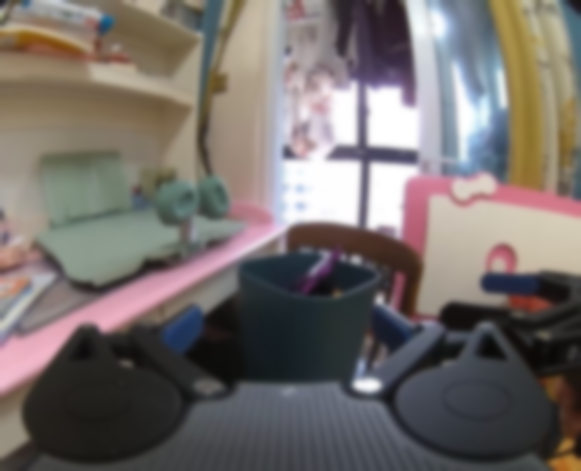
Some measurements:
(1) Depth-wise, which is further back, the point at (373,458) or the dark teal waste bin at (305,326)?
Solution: dark teal waste bin at (305,326)
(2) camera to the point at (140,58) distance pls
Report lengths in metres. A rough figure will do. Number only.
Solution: 0.75
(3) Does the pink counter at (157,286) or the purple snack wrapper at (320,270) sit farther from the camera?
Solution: purple snack wrapper
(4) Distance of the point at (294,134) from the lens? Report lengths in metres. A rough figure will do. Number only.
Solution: 2.05
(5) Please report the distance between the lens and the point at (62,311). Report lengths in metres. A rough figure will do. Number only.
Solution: 0.27
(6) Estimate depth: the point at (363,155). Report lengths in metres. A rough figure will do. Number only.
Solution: 2.35
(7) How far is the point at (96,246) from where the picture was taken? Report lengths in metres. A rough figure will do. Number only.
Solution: 0.44
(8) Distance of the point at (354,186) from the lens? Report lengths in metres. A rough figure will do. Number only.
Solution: 2.51
